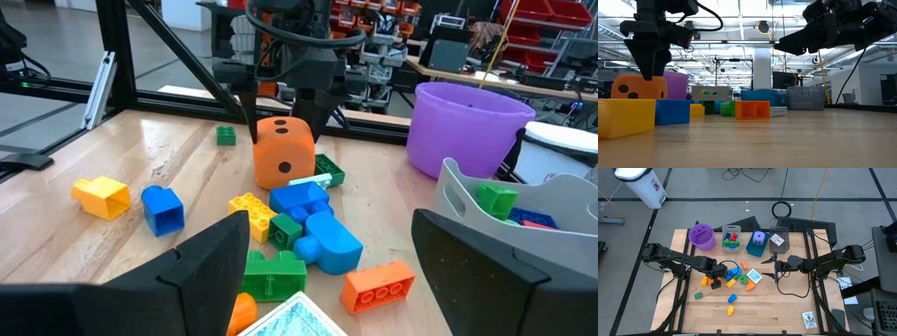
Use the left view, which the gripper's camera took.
Left/right offset of the orange dotted die at [282, 154] with respect to the end effector? Round it.
left: 0.03 m
Compute the depth of the orange dotted die at [282, 154] in camera coordinates. Round it.
0.39 m
